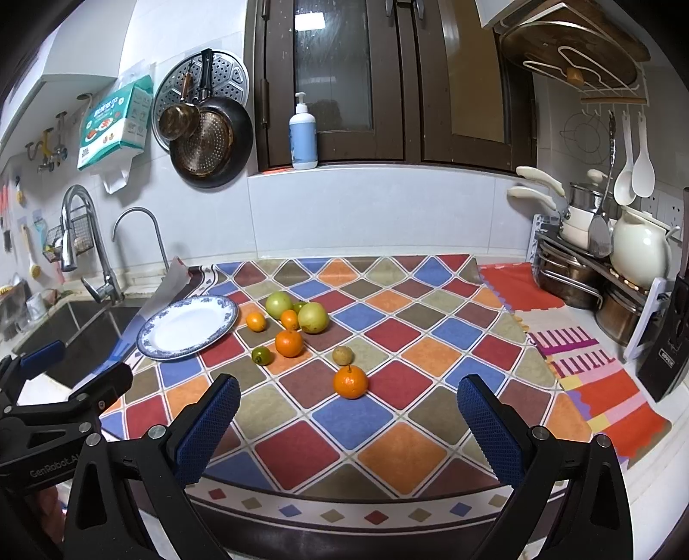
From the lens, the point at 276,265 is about 61 centimeters away.
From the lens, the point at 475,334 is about 40 centimeters away.
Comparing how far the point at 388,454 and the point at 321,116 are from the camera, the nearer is the point at 388,454.
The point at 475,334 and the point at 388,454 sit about 26 centimeters from each other.
